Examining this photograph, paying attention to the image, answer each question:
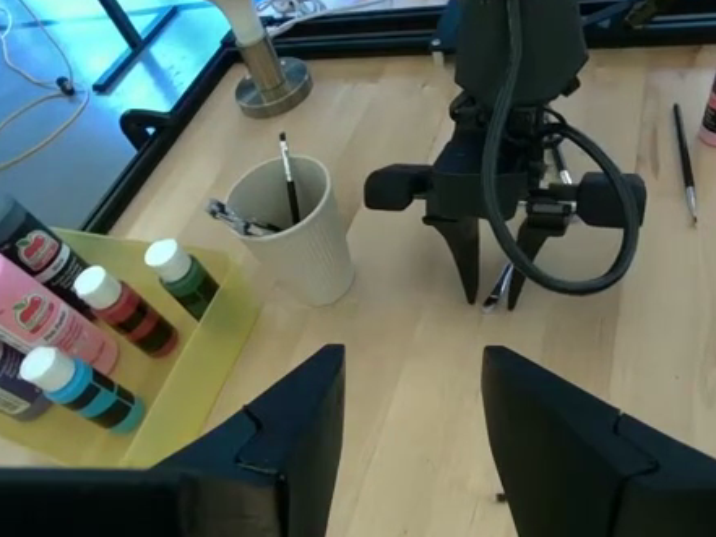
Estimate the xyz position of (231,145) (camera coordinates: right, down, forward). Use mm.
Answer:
(-150, -147, 628)

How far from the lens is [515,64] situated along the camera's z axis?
0.258 metres

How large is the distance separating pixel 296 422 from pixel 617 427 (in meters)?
0.043

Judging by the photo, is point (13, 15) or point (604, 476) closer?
point (604, 476)

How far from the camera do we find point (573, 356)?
36.2cm

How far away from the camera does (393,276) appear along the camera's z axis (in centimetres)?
44.6

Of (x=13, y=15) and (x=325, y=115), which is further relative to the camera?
(x=13, y=15)

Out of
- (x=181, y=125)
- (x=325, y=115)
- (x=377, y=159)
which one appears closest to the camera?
(x=377, y=159)

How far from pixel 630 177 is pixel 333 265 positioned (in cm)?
21.7

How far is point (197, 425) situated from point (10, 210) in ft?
0.750

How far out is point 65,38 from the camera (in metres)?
3.298

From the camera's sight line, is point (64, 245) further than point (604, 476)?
Yes

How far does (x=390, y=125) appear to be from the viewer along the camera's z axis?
0.567 m

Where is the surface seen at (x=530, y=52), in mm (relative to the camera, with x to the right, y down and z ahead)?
(86, -108, 262)

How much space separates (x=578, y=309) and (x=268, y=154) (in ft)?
1.231

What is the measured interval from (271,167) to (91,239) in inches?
7.74

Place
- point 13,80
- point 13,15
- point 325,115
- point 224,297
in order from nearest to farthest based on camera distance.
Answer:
1. point 224,297
2. point 325,115
3. point 13,80
4. point 13,15

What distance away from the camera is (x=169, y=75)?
2.667 metres

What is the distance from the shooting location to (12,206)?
421 millimetres

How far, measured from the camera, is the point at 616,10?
526 millimetres

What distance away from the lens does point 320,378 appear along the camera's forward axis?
0.282 ft

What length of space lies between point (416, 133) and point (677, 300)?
29.6 cm

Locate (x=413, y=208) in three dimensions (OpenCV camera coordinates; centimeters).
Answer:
(5.1, -5.5, 48.6)
